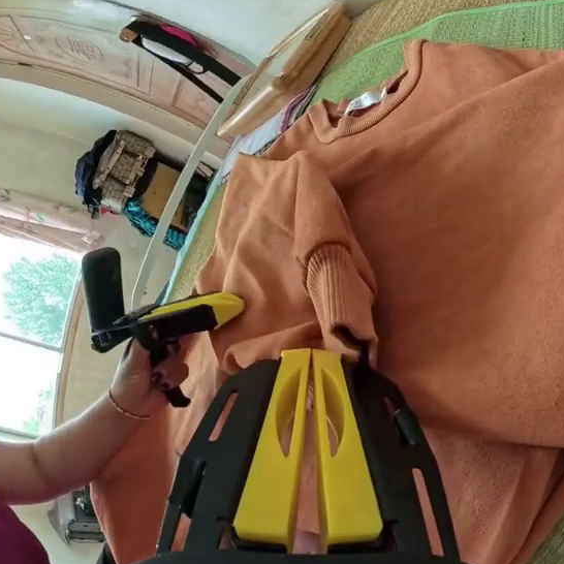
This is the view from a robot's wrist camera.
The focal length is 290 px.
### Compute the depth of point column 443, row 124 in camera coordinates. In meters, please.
Approx. 0.182 m.

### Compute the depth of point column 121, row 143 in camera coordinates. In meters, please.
Approx. 1.726 m.

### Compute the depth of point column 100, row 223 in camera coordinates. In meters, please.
Approx. 2.418 m.

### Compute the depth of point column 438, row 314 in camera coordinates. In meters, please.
Approx. 0.133 m.

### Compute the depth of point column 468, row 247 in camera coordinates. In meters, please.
Approx. 0.137 m.

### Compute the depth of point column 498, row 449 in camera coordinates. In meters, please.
Approx. 0.090 m.

